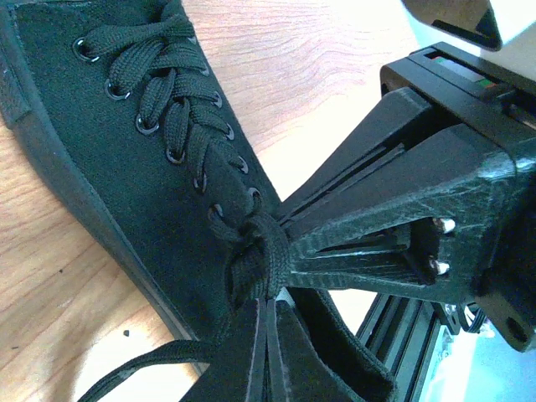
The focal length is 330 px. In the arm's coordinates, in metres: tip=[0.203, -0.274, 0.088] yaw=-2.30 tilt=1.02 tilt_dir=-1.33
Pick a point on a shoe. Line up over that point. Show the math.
Shoe: at (101, 160)
Going straight down, the gripper lands at: (184, 320)
Offset right in the image ≈ -0.041 m
Offset up in the image ≈ 0.056 m
Image right, in the arm's axes = (cos(yaw), sin(yaw)) = (cos(-2.30), sin(-2.30)) = (-0.666, -0.746)
Image up, in the arm's axes = (-sin(yaw), cos(yaw)) = (0.746, -0.666)
Move = offset right × image right + offset up × image up = -0.041 × (-0.666, -0.746) + 0.056 × (0.746, -0.666) = (0.069, -0.007) m
New position = tip + move = (0.203, -0.274) + (0.069, -0.007) = (0.272, -0.281) m
Distance to move = √(0.069² + (-0.007)²) = 0.069 m
Lined up before moving (within 0.02 m)? 0.069 ≥ 0.02, so no
